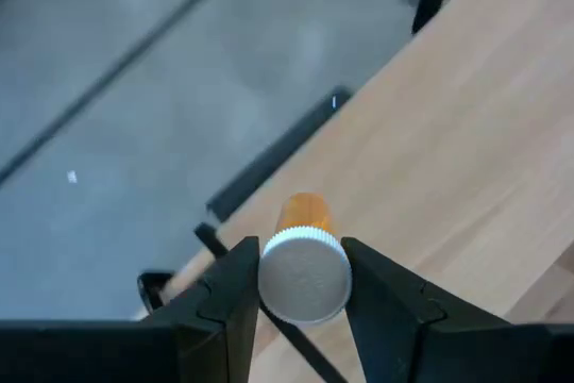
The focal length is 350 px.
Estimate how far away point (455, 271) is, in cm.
25.1
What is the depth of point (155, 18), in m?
1.683
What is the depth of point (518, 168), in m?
0.262
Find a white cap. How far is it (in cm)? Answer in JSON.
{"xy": [304, 271], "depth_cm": 9.2}
